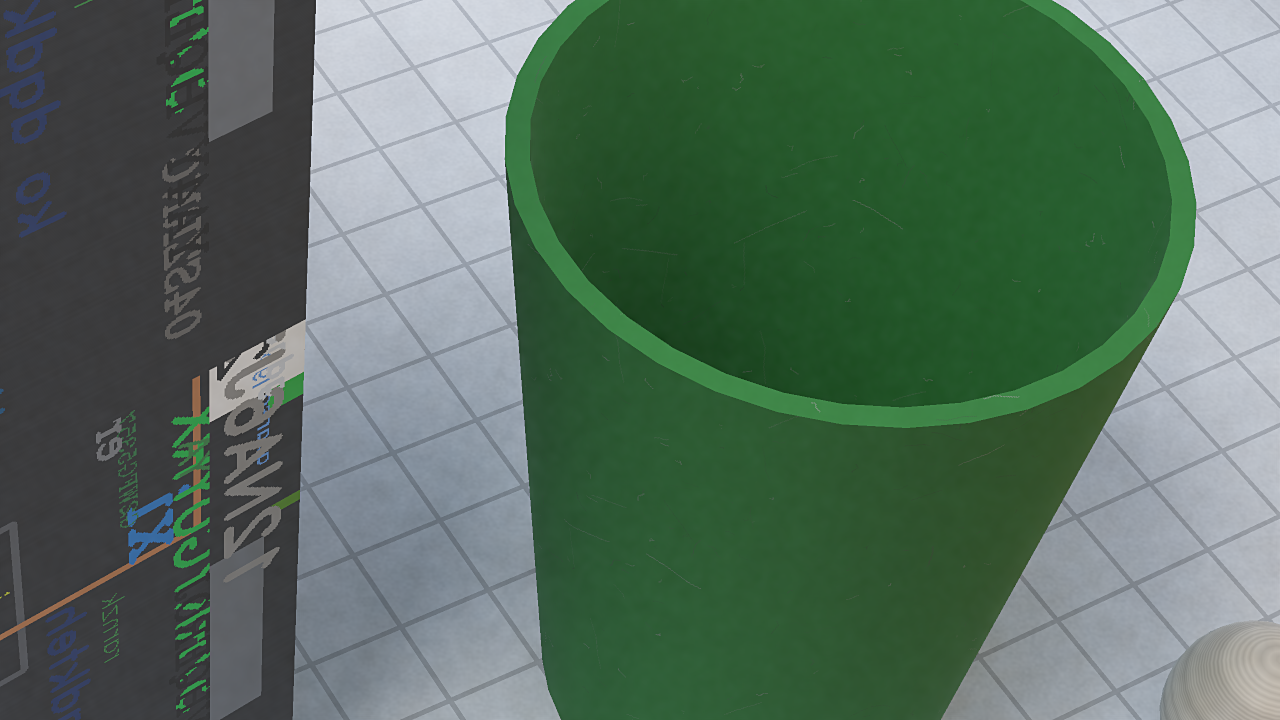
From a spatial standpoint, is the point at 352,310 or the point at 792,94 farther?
the point at 352,310

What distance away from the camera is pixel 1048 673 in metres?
0.450

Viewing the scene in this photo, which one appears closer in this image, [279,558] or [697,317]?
[279,558]

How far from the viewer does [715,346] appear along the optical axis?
44.0cm

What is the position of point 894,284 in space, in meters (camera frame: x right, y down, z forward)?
(0.035, -0.010, 0.429)

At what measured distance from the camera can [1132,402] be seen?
0.487 meters

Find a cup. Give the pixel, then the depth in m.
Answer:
(826, 278), 0.432 m

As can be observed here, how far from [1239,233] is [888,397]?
0.334ft

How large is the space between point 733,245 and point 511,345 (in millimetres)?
65

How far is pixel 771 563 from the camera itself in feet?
1.210

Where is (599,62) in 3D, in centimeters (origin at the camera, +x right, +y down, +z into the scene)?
(-0.5, -3.8, 39.0)

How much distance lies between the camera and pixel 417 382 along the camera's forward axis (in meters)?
0.474

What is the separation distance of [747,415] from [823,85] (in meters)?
0.079

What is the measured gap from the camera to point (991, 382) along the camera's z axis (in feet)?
1.387

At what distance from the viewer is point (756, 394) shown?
0.344 m

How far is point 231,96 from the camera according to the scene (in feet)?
1.031

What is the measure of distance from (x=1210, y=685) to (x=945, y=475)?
8.7 cm

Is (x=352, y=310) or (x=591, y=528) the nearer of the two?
(x=591, y=528)
